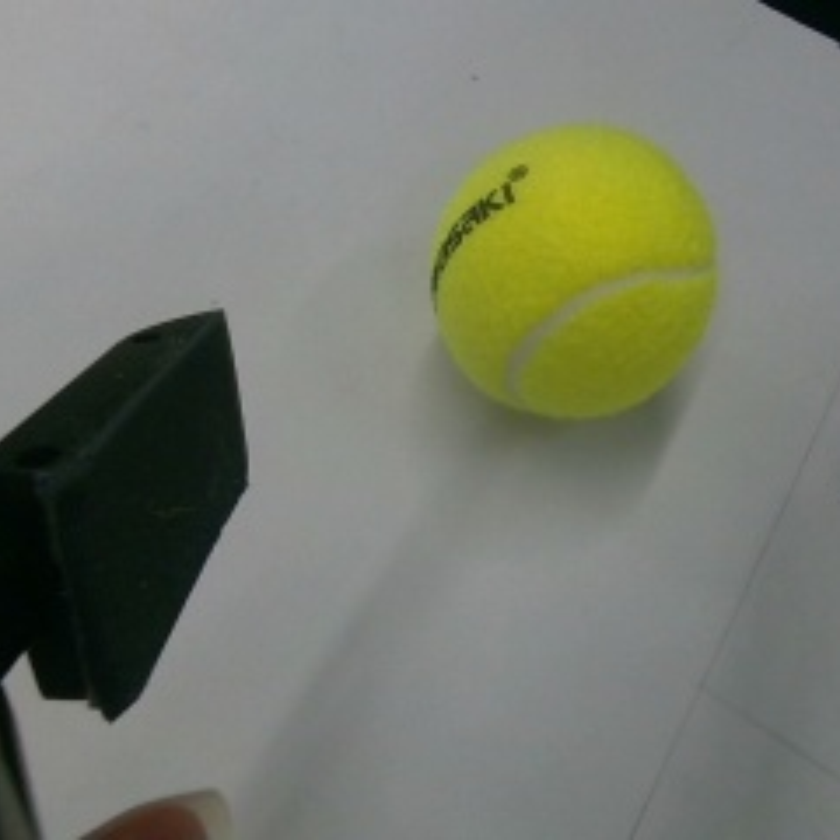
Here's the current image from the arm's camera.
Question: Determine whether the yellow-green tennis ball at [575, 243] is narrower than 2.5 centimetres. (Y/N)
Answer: N

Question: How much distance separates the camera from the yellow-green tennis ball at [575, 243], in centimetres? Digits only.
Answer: 14.8

